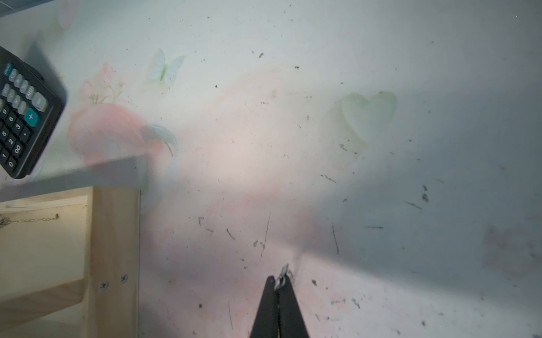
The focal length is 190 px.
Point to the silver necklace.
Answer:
[283,272]

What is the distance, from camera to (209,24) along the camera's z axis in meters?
0.183

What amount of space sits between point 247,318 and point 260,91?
0.540 ft

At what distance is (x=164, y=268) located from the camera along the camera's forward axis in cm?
17.0

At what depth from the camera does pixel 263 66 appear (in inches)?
6.26

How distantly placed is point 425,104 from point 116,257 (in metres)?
0.258

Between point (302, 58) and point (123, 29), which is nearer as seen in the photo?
point (302, 58)

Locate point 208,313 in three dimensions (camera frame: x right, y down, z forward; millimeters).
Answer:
(-52, 104, 152)

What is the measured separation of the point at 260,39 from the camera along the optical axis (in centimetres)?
16.3

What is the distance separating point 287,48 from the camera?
154mm

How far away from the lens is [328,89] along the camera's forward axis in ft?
0.458

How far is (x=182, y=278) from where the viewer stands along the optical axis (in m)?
0.163

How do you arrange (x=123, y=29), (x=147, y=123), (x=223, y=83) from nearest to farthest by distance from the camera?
(x=223, y=83), (x=147, y=123), (x=123, y=29)

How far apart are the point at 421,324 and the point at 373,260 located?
38 mm

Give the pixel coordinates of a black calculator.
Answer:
(21, 117)

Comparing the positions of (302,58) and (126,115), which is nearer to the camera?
(302,58)

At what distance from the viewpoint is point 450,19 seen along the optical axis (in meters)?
0.120

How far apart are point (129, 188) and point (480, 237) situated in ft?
0.860

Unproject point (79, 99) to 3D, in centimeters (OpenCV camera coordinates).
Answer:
(-24.5, -8.9, 23.9)
